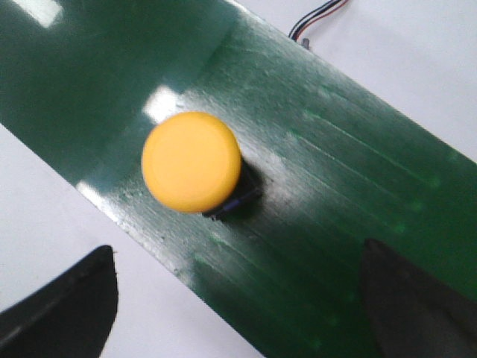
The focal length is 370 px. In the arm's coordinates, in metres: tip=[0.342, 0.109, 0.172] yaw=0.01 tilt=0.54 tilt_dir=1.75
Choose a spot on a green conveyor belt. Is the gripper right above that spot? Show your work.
Green conveyor belt: at (352, 171)
Where the gripper would land: (260, 256)
Gap right in the image ≈ 0.052 m
Gap up in the image ≈ 0.045 m
Image right, in the arm's axes = (cos(yaw), sin(yaw)) = (cos(0.01), sin(0.01)) = (1.000, 0.010)
Image up, in the arm's axes = (-sin(yaw), cos(yaw)) = (-0.010, 1.000)
Move = gap right · image right + gap up · image up = 0.052 · (1.000, 0.010) + 0.045 · (-0.010, 1.000) = (0.052, 0.046) m
Goal = tip + move = (0.342, 0.109) + (0.052, 0.046) = (0.394, 0.155) m
Distance to move = √(0.052² + 0.046²) = 0.069 m
Lined up (within 0.02 m)? 0.069 ≥ 0.02, so no
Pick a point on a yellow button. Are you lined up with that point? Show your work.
Yellow button: at (191, 153)
Where the gripper would land: (260, 256)
Gap right in the image ≈ -0.019 m
Gap up in the image ≈ 0.040 m
Image right, in the arm's axes = (cos(yaw), sin(yaw)) = (cos(0.01), sin(0.01)) = (1.000, 0.010)
Image up, in the arm's axes = (-sin(yaw), cos(yaw)) = (-0.010, 1.000)
Move = gap right · image right + gap up · image up = -0.019 · (1.000, 0.010) + 0.040 · (-0.010, 1.000) = (-0.019, 0.040) m
Goal = tip + move = (0.342, 0.109) + (-0.019, 0.040) = (0.323, 0.149) m
Distance to move = √((-0.019)² + 0.040²) = 0.044 m
Lined up (within 0.02 m)? 0.044 ≥ 0.02, so no
